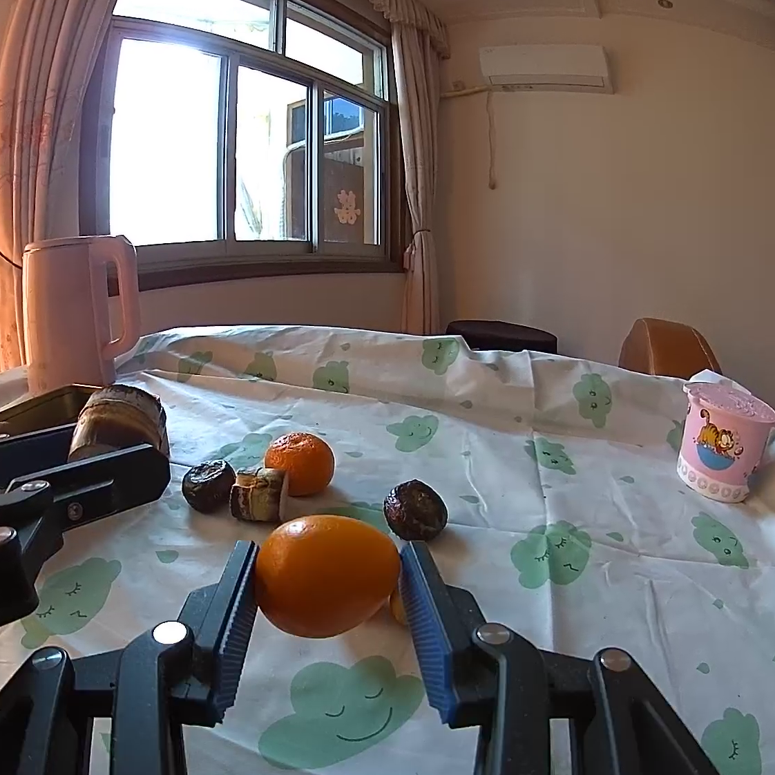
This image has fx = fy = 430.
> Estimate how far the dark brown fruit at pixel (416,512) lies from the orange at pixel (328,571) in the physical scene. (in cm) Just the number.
13.9
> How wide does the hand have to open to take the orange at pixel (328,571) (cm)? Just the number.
3.6
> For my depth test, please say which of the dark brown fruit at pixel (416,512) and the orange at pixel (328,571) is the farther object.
dark brown fruit
